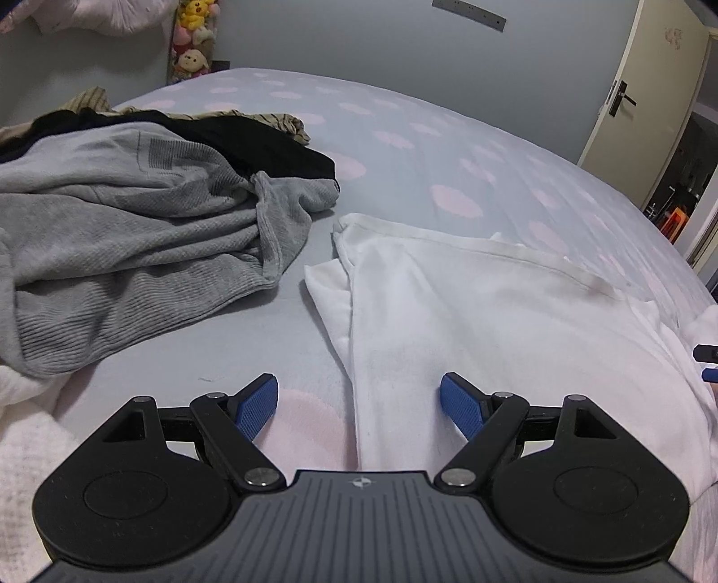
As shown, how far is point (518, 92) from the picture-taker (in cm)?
147.3

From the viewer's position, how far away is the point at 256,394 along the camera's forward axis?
11.8 centimetres

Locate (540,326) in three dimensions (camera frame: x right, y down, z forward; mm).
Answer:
(148, 23, 247)

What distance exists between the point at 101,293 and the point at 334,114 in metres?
0.534

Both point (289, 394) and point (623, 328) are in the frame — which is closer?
point (289, 394)

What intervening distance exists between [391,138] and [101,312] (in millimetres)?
490

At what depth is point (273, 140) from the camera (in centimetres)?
29.5

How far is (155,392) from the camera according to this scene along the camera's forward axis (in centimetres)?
14.2

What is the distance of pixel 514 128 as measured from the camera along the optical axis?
160.5cm

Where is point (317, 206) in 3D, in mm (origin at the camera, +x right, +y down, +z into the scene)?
(-36, -77, 269)

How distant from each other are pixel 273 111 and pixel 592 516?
23.75 inches

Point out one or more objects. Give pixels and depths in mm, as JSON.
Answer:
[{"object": "spotted bedsheet", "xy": [426, 148], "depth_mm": 518}, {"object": "grey garment", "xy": [135, 224], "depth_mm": 165}]

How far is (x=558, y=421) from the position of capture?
0.253 feet

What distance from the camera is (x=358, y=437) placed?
0.475 feet

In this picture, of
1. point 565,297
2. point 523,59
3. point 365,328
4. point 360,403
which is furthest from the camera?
point 523,59

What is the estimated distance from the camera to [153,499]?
0.046 metres

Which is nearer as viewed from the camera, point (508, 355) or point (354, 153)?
point (508, 355)

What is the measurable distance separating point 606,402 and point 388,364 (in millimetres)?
190
